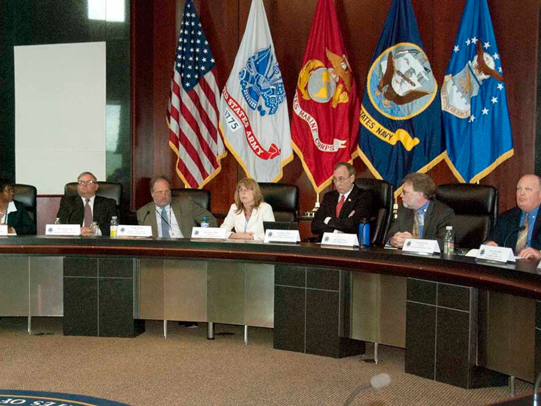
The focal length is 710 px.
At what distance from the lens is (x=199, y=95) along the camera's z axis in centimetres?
707

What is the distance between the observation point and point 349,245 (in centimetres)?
448

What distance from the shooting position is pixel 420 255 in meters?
4.00

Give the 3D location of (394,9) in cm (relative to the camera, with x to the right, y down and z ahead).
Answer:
(109, -170, 628)

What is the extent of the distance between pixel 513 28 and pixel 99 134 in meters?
4.09

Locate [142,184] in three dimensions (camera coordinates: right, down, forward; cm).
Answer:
(-133, -20, 736)

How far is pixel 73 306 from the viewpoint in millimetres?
4926

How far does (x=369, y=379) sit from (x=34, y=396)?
1.76 meters

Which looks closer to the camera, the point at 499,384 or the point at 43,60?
the point at 499,384

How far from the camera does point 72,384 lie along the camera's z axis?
3.73 meters

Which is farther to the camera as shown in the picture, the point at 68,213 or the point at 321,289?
the point at 68,213

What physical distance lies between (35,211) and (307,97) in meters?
2.64

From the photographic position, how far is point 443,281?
384 cm

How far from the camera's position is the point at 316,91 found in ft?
21.6

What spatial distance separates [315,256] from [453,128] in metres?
2.28

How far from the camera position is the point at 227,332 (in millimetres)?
5112

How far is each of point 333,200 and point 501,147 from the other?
5.25 ft

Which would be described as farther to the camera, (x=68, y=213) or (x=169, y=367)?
(x=68, y=213)

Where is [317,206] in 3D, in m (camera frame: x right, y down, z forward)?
(0.45, 0.03, 6.84)

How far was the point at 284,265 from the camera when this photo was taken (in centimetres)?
457

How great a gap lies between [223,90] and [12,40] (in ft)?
7.90

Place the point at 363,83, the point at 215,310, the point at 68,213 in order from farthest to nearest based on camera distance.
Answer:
the point at 363,83, the point at 68,213, the point at 215,310

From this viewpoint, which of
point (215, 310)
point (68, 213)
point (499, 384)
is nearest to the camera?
point (499, 384)
